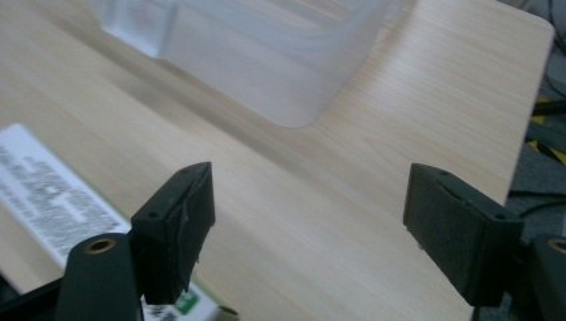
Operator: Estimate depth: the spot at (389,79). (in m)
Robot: about 0.313 metres
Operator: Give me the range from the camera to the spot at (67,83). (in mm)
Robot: about 282 millimetres
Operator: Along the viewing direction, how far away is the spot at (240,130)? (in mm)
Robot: about 265 millimetres
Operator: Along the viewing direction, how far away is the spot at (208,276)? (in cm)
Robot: about 20.0 centimetres
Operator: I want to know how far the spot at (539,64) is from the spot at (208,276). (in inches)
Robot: about 17.0 inches
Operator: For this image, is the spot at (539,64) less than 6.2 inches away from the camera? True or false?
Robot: false
